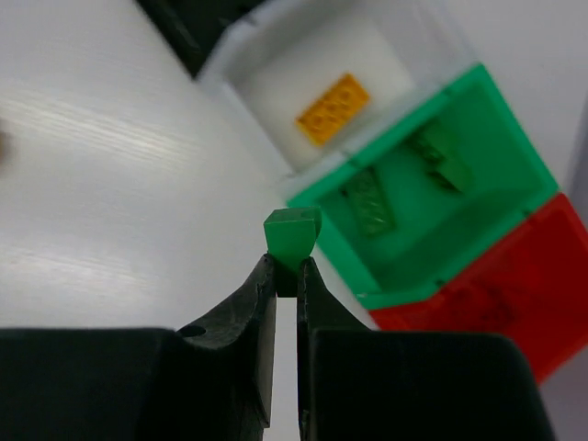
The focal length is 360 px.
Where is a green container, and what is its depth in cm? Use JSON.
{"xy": [446, 227], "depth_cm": 33.7}
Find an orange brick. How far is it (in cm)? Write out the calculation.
Pixel: (325, 118)
Endpoints: (307, 135), (361, 85)
Apparent size = √((361 - 307)² + (135 - 85)²) = 74 px
Actual size ≈ 6.5 cm
Distance from the camera = focal length × actual size / apparent size = 360 × 6.5 / 74 = 31.6 cm
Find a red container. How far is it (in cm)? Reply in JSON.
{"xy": [524, 293], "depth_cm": 35.4}
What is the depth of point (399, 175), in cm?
34.3
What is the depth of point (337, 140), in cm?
33.2
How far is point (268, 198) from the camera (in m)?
0.334
